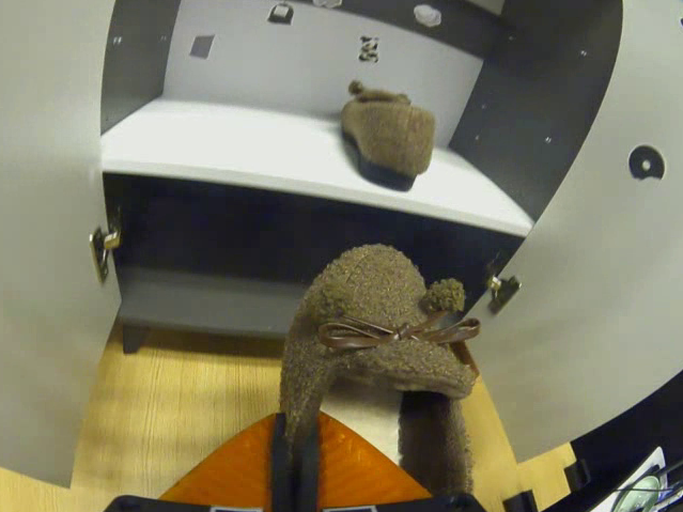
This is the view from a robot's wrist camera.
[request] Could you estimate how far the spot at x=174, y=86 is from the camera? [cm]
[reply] About 41.1 cm from the camera.
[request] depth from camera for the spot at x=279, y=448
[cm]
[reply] Approximately 10.1 cm.
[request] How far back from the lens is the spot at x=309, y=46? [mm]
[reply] Roughly 413 mm.
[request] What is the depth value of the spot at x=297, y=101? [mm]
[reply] It's 471 mm away.
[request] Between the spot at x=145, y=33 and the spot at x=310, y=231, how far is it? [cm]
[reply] Best guess: 39.1 cm.
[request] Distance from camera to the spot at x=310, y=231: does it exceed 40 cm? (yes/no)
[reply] yes
